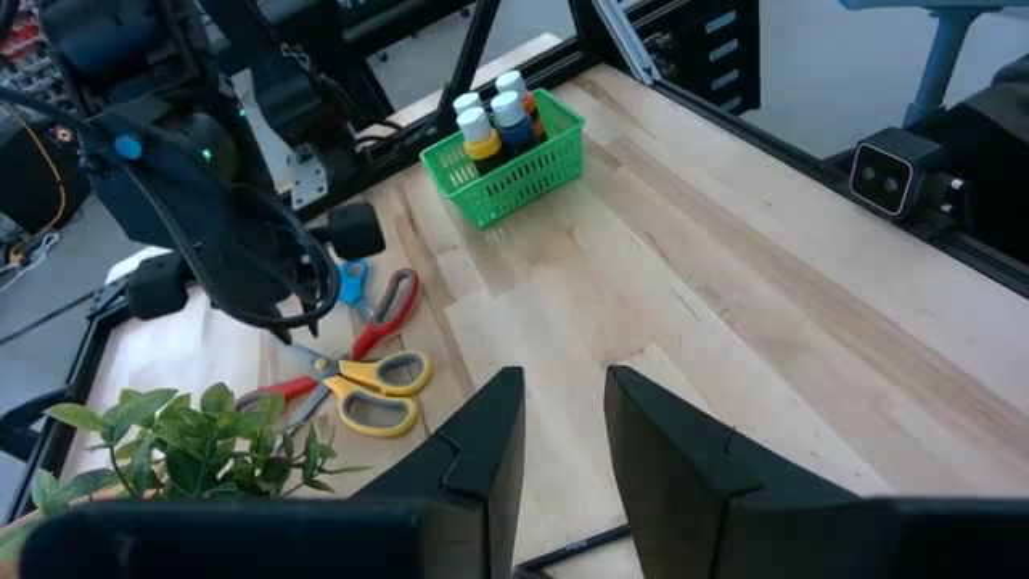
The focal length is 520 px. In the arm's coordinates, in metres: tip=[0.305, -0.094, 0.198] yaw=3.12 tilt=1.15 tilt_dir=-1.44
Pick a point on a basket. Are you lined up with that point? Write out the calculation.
Basket: at (487, 195)
Going straight down, the gripper lands: below the image
Offset right in the image ≈ -0.103 m
Offset up in the image ≈ 0.356 m
Image right, in the arm's axes = (cos(yaw), sin(yaw)) = (cos(3.12), sin(3.12)) = (-1.000, 0.022)
Image up, in the arm's axes = (-sin(yaw), cos(yaw)) = (-0.022, -1.000)
Move = offset right × image right + offset up × image up = -0.103 × (-1.000, 0.022) + 0.356 × (-0.022, -1.000) = (0.095, -0.358) m
Goal = tip + move = (0.305, -0.094) + (0.095, -0.358) = (0.400, -0.452) m
Distance to move = √(0.095² + (-0.358)²) = 0.370 m
Lined up (within 0.02 m)? 0.370 ≥ 0.02, so no
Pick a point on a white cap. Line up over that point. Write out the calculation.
White cap: at (505, 103)
Going straight down, the gripper lands: below the image
Offset right in the image ≈ -0.061 m
Offset up in the image ≈ 0.393 m
Image right, in the arm's axes = (cos(yaw), sin(yaw)) = (cos(3.12), sin(3.12)) = (-1.000, 0.022)
Image up, in the arm's axes = (-sin(yaw), cos(yaw)) = (-0.022, -1.000)
Move = offset right × image right + offset up × image up = -0.061 × (-1.000, 0.022) + 0.393 × (-0.022, -1.000) = (0.052, -0.394) m
Goal = tip + move = (0.305, -0.094) + (0.052, -0.394) = (0.357, -0.488) m
Distance to move = √(0.052² + (-0.394)²) = 0.397 m
Already lined up (within 0.02 m)? 0.397 ≥ 0.02, so no
